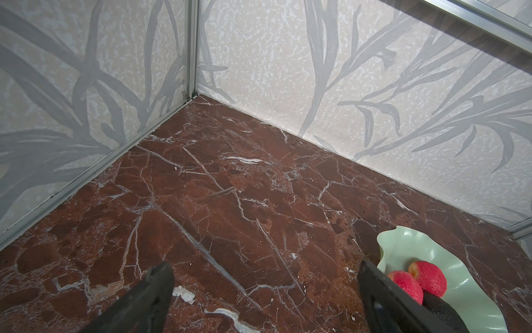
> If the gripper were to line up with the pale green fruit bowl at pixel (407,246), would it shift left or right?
right
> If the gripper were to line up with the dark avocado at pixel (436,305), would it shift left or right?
right
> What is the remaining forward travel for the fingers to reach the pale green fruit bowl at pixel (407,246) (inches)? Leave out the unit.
8.1
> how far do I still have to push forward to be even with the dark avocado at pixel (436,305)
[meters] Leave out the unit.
0.109
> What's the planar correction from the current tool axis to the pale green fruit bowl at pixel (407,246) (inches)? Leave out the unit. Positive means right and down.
(11.6, 8.7)
